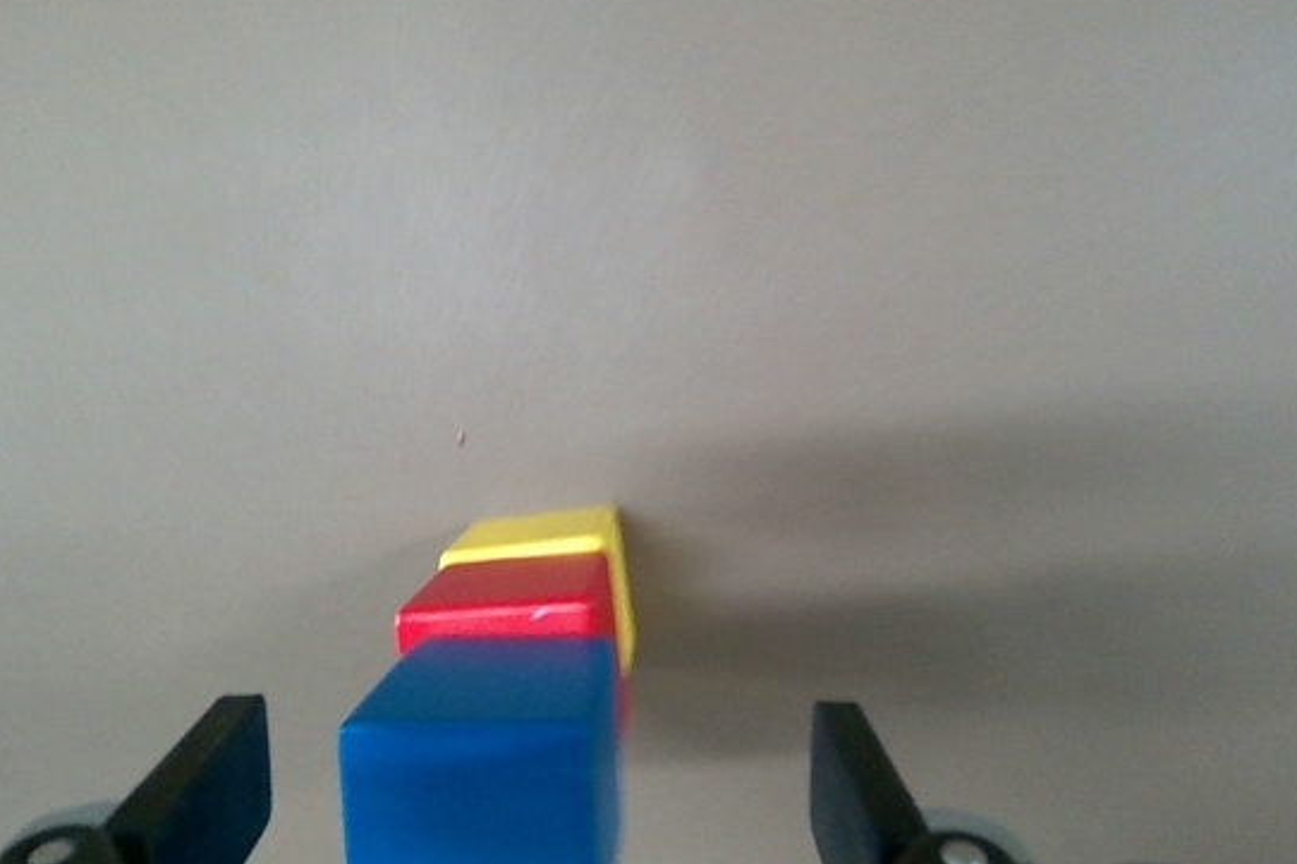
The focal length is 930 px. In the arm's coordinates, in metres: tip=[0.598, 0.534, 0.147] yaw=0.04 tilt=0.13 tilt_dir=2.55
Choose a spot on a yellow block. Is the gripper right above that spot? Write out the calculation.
Yellow block: pixel (542, 532)
Spot straight below the gripper: (559, 704)
Error right in the image ~ -0.023 m
Error up in the image ~ 0.011 m
Image right, in the arm's axes = (cos(yaw), sin(yaw)) = (cos(0.04), sin(0.04)) = (0.999, 0.040)
Image up, in the arm's axes = (-sin(yaw), cos(yaw)) = (-0.040, 0.999)
Move = error right * image right + error up * image up = -0.023 * (0.999, 0.040) + 0.011 * (-0.040, 0.999) = (-0.023, 0.010) m
Goal = tip + move = (0.598, 0.534) + (-0.023, 0.010) = (0.575, 0.544) m
Length of the move = sqrt((-0.023)**2 + 0.010**2) = 0.025 m
Lined up (within 0.02 m)? 0.025 >= 0.02, so no
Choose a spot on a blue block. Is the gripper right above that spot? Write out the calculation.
Blue block: pixel (479, 793)
Spot straight below the gripper: (559, 704)
Error right in the image ~ -0.014 m
Error up in the image ~ -0.013 m
Image right, in the arm's axes = (cos(yaw), sin(yaw)) = (cos(0.04), sin(0.04)) = (0.999, 0.040)
Image up, in the arm's axes = (-sin(yaw), cos(yaw)) = (-0.040, 0.999)
Move = error right * image right + error up * image up = -0.014 * (0.999, 0.040) + (-0.013) * (-0.040, 0.999) = (-0.013, -0.014) m
Goal = tip + move = (0.598, 0.534) + (-0.013, -0.014) = (0.585, 0.520) m
Length of the move = sqrt((-0.013)**2 + (-0.014)**2) = 0.019 m
Lined up (within 0.02 m)? 0.019 < 0.02, so yes
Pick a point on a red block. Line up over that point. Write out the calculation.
Red block: pixel (510, 599)
Spot straight below the gripper: (559, 704)
Error right in the image ~ -0.019 m
Error up in the image ~ 0.008 m
Image right, in the arm's axes = (cos(yaw), sin(yaw)) = (cos(0.04), sin(0.04)) = (0.999, 0.040)
Image up, in the arm's axes = (-sin(yaw), cos(yaw)) = (-0.040, 0.999)
Move = error right * image right + error up * image up = -0.019 * (0.999, 0.040) + 0.008 * (-0.040, 0.999) = (-0.019, 0.007) m
Goal = tip + move = (0.598, 0.534) + (-0.019, 0.007) = (0.579, 0.541) m
Length of the move = sqrt((-0.019)**2 + 0.007**2) = 0.02025 m
Lined up already (within 0.02 m)? 0.02025 >= 0.02, so no
